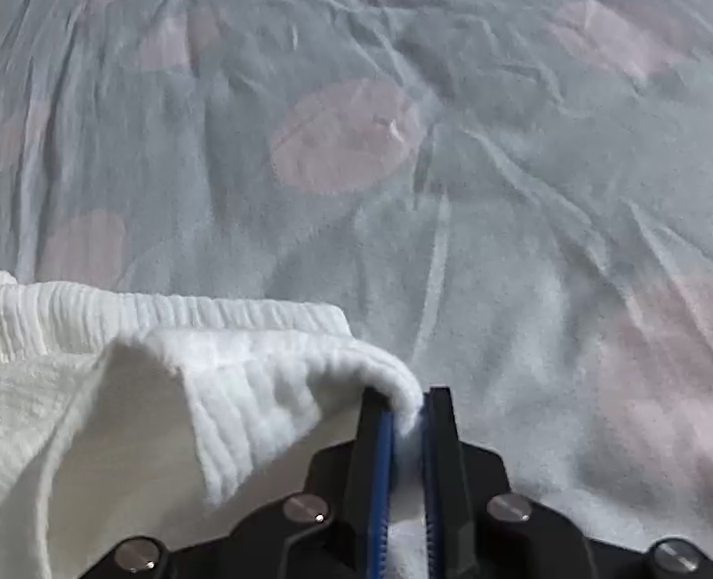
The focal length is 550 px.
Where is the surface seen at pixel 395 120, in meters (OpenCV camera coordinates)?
(0.017, -0.076, 0.238)

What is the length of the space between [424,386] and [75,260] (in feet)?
0.61

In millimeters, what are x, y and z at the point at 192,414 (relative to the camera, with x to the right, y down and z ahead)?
(-34, 26, 108)

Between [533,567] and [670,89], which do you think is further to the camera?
[670,89]

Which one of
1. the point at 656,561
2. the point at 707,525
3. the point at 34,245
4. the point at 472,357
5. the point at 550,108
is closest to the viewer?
the point at 656,561

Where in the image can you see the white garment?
[76, 422]

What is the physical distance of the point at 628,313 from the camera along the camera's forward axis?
16.6 centimetres

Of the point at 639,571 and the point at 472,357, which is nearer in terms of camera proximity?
the point at 639,571

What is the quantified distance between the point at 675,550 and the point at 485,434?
101mm

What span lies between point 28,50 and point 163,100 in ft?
0.84

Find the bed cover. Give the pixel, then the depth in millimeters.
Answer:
[414,32], 271 millimeters

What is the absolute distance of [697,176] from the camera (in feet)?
0.60

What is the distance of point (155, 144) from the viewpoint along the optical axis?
0.915 feet

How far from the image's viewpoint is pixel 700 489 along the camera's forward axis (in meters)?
0.13

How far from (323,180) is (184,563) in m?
0.18

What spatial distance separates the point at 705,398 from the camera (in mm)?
145

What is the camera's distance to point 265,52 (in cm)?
29.6

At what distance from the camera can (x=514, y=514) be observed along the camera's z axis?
7.3 centimetres

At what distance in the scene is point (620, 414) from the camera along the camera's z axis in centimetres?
15.2
